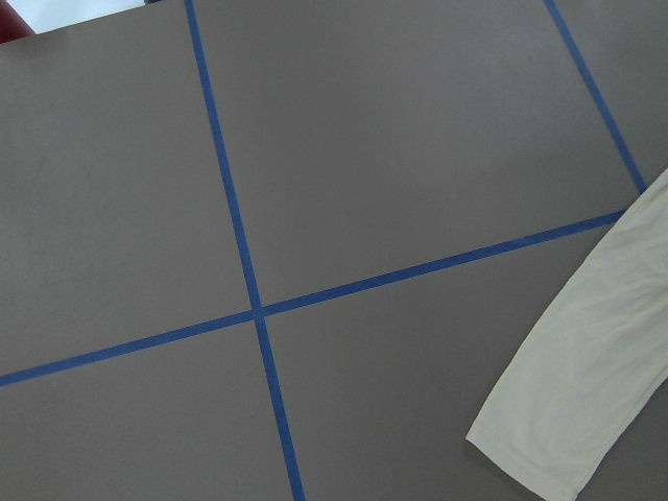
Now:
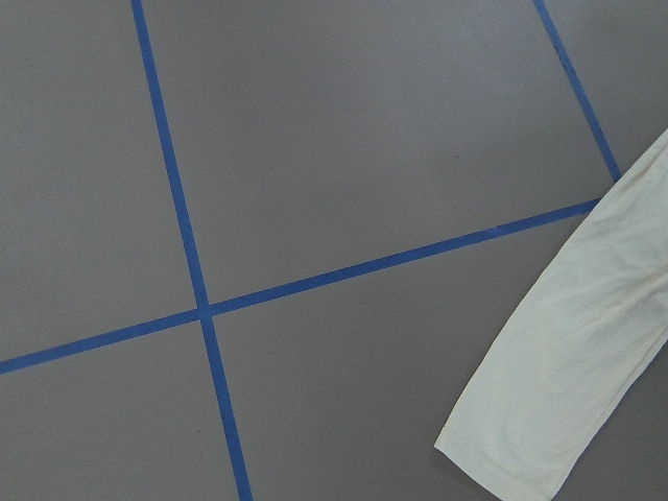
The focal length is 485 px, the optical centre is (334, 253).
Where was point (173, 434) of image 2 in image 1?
[231, 420]
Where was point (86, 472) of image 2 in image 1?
[156, 451]
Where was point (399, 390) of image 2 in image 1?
[433, 386]
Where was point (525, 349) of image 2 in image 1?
[553, 350]
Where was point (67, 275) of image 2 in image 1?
[140, 279]
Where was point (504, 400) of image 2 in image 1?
[533, 397]
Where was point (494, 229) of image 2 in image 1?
[523, 238]
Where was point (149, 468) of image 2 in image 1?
[210, 449]
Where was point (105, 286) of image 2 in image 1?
[173, 289]
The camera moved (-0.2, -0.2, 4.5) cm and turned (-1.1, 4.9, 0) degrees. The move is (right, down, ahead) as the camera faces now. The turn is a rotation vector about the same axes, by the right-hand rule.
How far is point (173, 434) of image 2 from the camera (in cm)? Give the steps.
Match in image 1: (231, 420)
Lens distortion: small
Without the rotation = (231, 420) rotated by (1.1, -4.9, 0) degrees = (188, 413)
Shift in y = 413 - 434 = -21 px
Pixels from centre = 413 - 253 = 160 px
Depth = (focal length * move down - pixels from centre * move ahead) / shift = (485 * (-0.2) - 160 * 4.5) / (-21) = (-97 - 720) / (-21) = -817 / (-21) = 38.9 cm
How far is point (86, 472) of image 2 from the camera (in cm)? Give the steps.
Match in image 1: (156, 451)
Lens distortion: small
Without the rotation = (156, 451) rotated by (1.1, -4.9, 0) degrees = (109, 447)
Shift in y = 447 - 472 = -25 px
Pixels from centre = 447 - 253 = 194 px
Depth = (focal length * move down - pixels from centre * move ahead) / shift = (485 * (-0.2) - 194 * 4.5) / (-25) = (-97 - 873) / (-25) = -970 / (-25) = 38.8 cm
